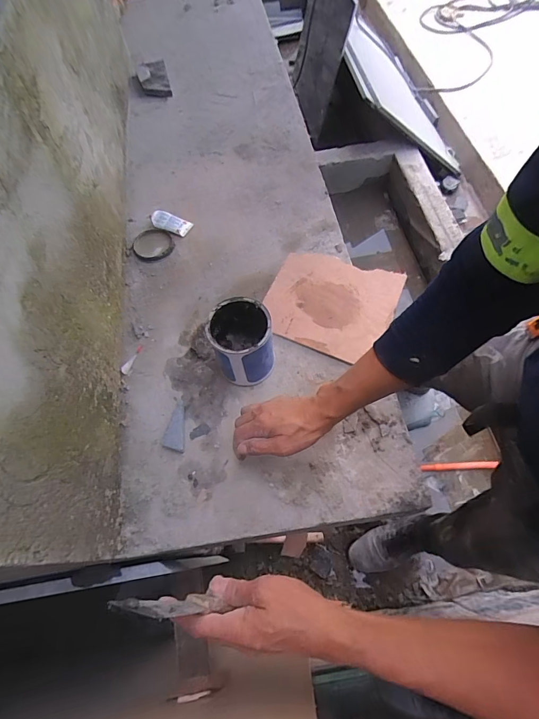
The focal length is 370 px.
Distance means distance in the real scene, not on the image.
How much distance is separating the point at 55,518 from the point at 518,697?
0.448m

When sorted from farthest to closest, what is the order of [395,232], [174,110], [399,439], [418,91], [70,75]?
[418,91] > [395,232] > [174,110] > [70,75] > [399,439]

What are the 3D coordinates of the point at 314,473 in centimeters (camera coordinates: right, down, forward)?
(7.0, 17.8, 57.2)

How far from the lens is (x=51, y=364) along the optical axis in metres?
0.448

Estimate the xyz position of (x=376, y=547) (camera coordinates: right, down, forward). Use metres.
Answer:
(0.329, 0.578, 1.133)

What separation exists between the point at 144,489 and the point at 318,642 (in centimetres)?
34.5

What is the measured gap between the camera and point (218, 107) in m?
1.070

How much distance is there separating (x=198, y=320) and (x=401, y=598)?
1.057 metres

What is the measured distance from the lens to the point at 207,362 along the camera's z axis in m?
0.672

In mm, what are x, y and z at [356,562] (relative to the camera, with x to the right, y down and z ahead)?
(269, 627, 1139)

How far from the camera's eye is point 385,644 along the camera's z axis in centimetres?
32.0

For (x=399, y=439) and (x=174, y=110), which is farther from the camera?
(x=174, y=110)

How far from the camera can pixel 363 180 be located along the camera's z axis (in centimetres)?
182.0

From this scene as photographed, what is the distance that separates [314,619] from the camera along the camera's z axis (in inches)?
13.48

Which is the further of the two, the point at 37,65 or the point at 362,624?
the point at 37,65

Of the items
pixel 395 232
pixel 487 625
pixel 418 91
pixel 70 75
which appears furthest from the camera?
pixel 418 91

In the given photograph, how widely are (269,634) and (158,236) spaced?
753 mm

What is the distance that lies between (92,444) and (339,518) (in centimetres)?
37.0

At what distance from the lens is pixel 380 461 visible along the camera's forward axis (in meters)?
0.574

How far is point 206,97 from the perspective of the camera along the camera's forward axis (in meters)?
1.062

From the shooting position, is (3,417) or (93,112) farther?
(93,112)

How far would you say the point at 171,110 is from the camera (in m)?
1.076

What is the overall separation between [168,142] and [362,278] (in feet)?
2.280
